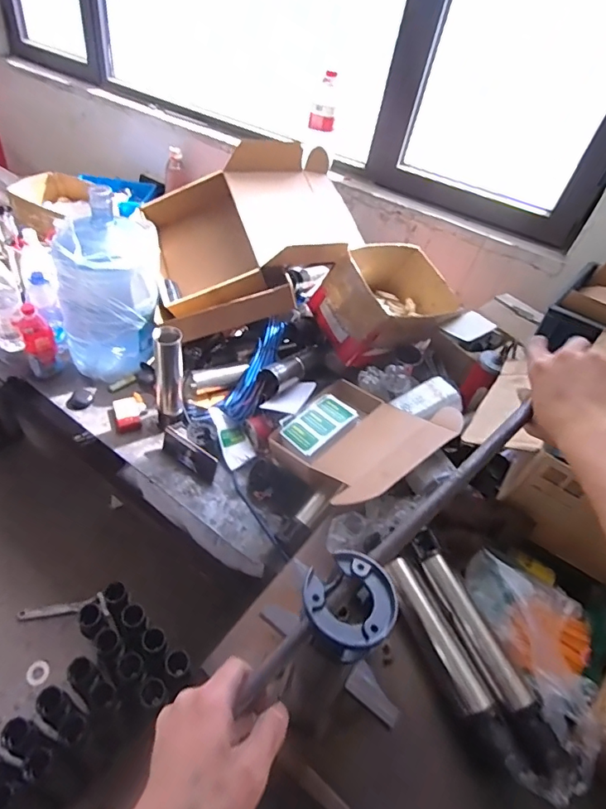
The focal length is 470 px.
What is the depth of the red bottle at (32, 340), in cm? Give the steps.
Endpoints: (23, 303), (52, 374)
Real size ≈ 21.0 cm
Apparent size = sqrt((52 - 23)^2 + (374 - 303)^2) = 77 px
Depth = focal length * real size / apparent size = 470 * 21.0 / 77 = 128.2 cm
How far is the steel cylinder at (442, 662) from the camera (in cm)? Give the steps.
Endpoints: (388, 565), (510, 767)
Real size ≈ 37.6 cm
Apparent size = sqrt((510 - 388)^2 + (767 - 565)^2) = 236 px
Depth = focal length * real size / apparent size = 470 * 37.6 / 236 = 74.9 cm
